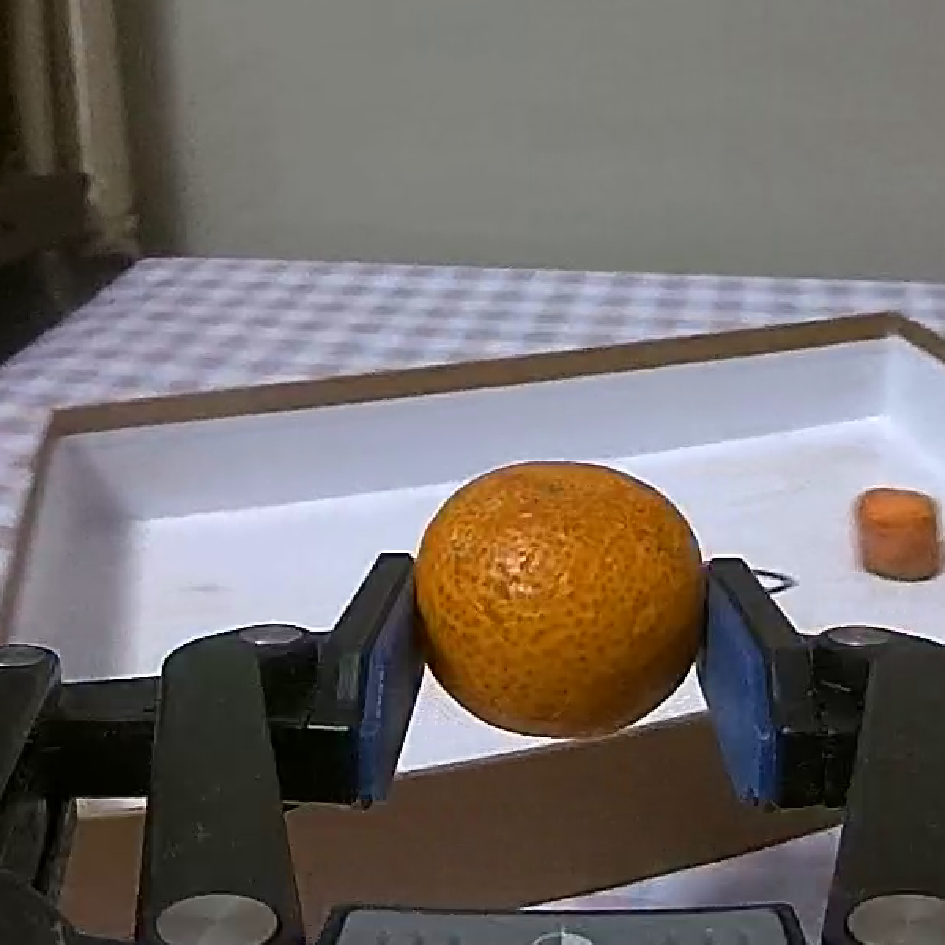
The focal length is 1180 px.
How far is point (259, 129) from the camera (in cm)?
74.9
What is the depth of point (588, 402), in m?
0.436
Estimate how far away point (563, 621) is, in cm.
13.2
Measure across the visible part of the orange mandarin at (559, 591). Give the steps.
True span: about 3.4 cm
Opposite edges: (559, 463), (559, 737)
Apparent span = 737 - 463 = 274 px
